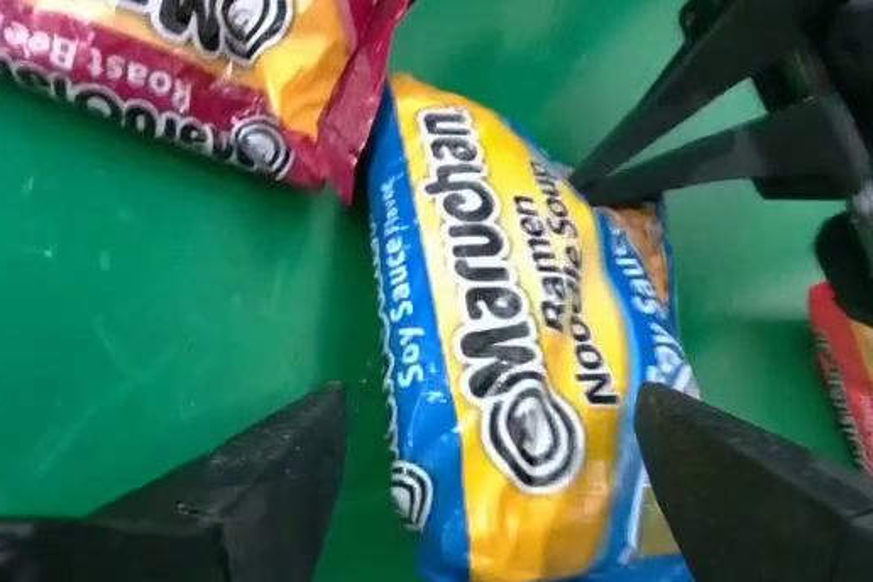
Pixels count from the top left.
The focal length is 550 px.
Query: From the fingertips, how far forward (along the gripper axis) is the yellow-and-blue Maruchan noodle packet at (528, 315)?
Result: 0.4 in
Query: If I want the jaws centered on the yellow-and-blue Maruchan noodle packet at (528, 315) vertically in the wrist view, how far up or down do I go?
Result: 0.6 in up
